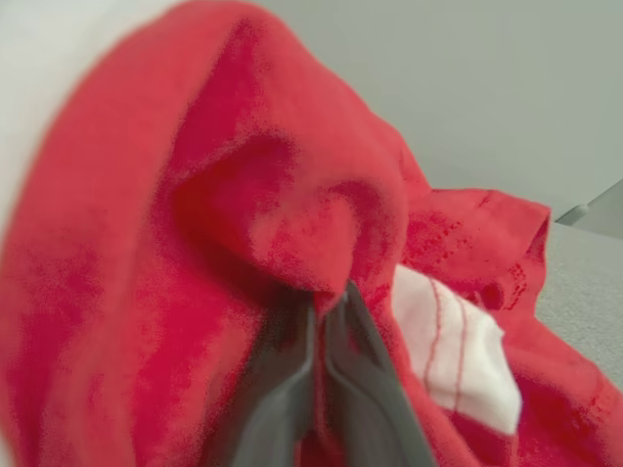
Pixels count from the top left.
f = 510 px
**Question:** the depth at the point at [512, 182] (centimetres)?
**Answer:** 85.1 centimetres

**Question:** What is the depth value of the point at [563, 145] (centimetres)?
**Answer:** 81.2 centimetres

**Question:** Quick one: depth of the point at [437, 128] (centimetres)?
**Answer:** 70.3 centimetres

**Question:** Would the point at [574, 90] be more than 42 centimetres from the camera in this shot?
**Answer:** yes

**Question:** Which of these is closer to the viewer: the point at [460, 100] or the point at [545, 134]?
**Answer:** the point at [460, 100]

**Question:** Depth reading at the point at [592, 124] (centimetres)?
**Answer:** 79.3 centimetres

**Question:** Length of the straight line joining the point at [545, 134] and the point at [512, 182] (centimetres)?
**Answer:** 9.9 centimetres

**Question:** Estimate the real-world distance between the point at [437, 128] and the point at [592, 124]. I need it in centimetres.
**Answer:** 28.0 centimetres

